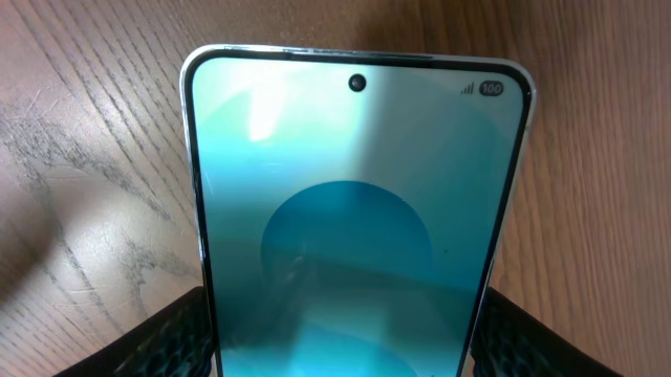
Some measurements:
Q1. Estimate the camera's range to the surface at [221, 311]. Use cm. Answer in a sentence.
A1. In this image, the depth of the surface at [221, 311] is roughly 8.9 centimeters.

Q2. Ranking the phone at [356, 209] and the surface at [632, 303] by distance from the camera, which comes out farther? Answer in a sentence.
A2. Checking the phone at [356, 209] against the surface at [632, 303], the farther from the camera turns out to be the surface at [632, 303].

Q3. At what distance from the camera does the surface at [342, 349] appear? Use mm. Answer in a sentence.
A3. The camera is separated from the surface at [342, 349] by 92 millimeters.

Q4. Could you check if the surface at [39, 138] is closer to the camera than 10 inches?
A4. yes

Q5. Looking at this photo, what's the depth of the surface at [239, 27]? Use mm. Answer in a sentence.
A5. The estimated depth of the surface at [239, 27] from the camera is 187 millimeters.

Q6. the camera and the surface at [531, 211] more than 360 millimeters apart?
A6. no

